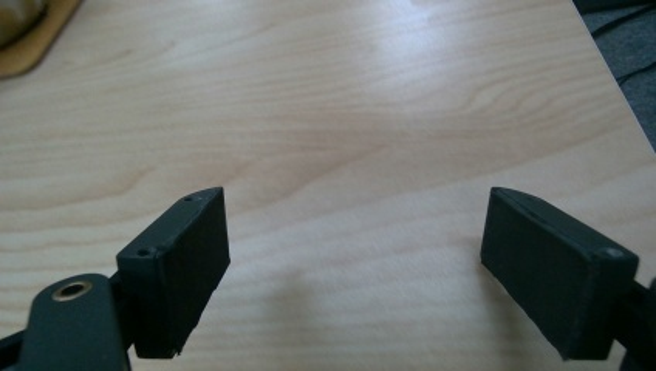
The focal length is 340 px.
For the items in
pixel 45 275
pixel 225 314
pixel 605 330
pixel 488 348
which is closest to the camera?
pixel 605 330

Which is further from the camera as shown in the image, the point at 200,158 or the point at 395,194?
the point at 200,158

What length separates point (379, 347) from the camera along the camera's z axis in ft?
0.34

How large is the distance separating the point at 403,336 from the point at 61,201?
0.551 feet

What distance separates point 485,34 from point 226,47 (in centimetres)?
13.8

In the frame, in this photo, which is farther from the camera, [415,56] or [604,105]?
[415,56]

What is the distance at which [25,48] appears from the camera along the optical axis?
24.3 centimetres

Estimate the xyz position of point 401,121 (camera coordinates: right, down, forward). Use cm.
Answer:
(3.1, -2.7, 14.2)

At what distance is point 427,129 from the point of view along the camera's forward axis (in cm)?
13.7

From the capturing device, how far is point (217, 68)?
18.7 centimetres

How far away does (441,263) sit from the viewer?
11.0cm

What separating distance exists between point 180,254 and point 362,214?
2.76 inches

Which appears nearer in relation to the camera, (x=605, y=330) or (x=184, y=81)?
(x=605, y=330)

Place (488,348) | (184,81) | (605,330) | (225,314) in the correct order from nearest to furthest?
(605,330)
(488,348)
(225,314)
(184,81)

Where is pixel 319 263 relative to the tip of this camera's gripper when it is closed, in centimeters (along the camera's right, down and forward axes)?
(-1.2, 2.1, 0.7)

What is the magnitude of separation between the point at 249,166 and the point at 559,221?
0.375 feet

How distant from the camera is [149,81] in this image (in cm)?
19.5

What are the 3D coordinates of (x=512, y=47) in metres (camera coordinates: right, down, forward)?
(0.083, -0.062, 0.149)

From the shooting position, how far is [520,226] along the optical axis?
0.248 ft

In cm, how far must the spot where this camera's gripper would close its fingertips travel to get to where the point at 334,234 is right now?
1.7

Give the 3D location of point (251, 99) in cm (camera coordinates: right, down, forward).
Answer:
(-3.8, -4.3, 16.8)

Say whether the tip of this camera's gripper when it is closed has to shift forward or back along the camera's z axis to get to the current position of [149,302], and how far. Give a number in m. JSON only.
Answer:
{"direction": "back", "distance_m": 0.047}

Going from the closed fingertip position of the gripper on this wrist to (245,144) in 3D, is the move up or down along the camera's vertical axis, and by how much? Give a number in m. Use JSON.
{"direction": "up", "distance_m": 0.025}

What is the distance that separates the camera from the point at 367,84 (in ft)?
0.51

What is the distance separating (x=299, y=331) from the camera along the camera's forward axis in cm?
10.9

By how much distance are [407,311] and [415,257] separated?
1.8cm

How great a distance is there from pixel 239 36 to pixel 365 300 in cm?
16.8
